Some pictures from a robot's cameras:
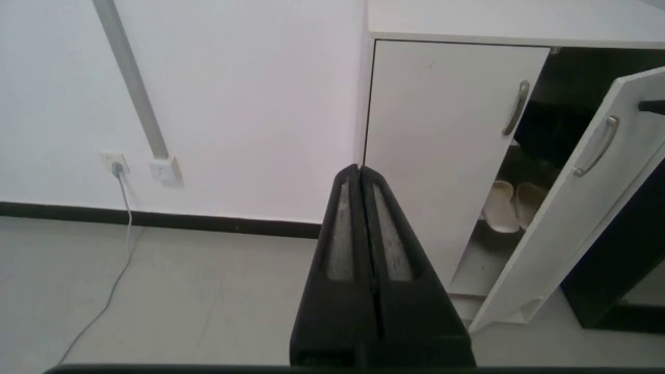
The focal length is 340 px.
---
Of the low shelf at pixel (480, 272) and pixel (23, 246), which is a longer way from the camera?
pixel (23, 246)
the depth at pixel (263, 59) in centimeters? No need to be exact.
77
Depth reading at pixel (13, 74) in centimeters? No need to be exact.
84
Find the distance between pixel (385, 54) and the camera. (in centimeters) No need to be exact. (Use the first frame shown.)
47
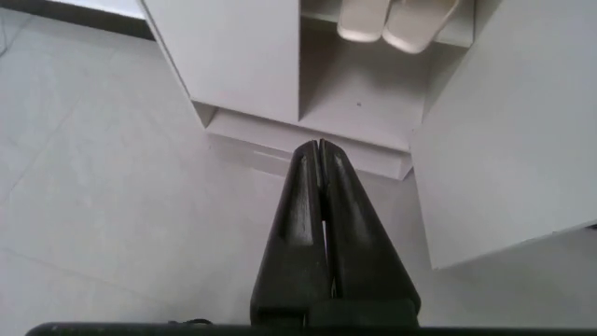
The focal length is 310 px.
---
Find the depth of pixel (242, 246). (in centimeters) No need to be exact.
71
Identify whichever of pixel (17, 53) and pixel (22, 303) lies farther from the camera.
pixel (17, 53)
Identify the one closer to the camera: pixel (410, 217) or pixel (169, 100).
pixel (410, 217)
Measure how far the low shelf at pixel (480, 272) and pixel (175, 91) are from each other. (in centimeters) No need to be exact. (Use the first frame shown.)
92
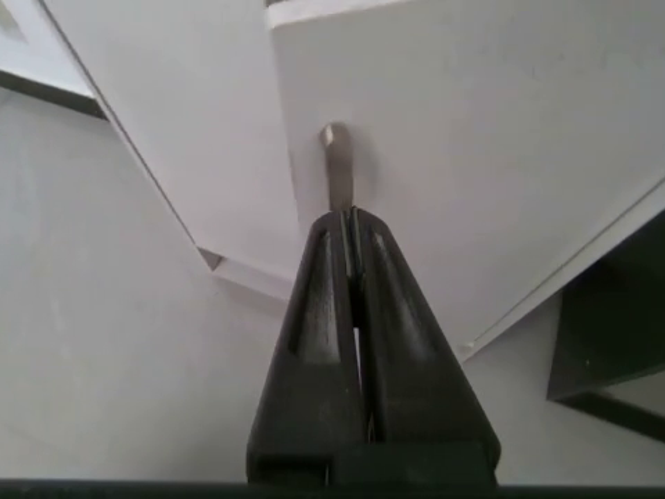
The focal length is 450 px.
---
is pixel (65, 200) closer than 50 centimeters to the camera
No.
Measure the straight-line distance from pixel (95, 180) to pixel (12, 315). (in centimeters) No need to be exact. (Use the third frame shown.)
35
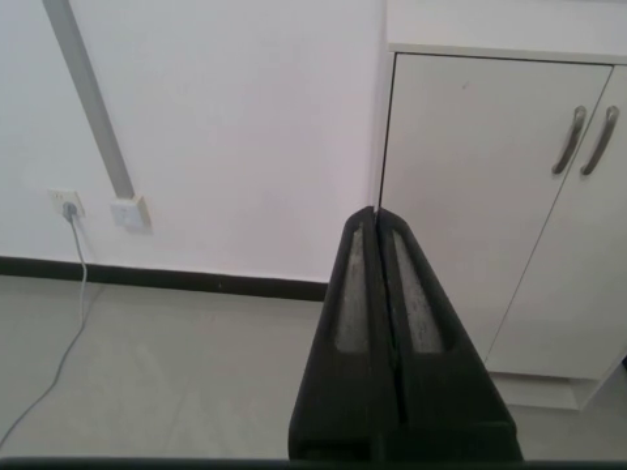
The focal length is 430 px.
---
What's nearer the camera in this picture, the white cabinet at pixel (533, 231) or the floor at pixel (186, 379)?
white cabinet
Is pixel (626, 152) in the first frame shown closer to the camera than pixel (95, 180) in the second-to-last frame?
Yes.
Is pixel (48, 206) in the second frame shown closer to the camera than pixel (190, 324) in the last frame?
Yes.
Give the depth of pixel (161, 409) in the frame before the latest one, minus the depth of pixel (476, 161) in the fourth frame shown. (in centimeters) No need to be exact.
30
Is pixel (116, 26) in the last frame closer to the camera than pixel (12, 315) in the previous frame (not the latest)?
Yes.
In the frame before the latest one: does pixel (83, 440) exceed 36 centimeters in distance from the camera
Yes.
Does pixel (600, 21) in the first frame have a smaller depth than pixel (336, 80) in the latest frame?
Yes.
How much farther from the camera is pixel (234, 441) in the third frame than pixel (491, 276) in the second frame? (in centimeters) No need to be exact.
15
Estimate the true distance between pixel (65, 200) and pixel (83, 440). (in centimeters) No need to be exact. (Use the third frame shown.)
57
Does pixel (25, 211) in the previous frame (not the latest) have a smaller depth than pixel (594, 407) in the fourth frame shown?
No.
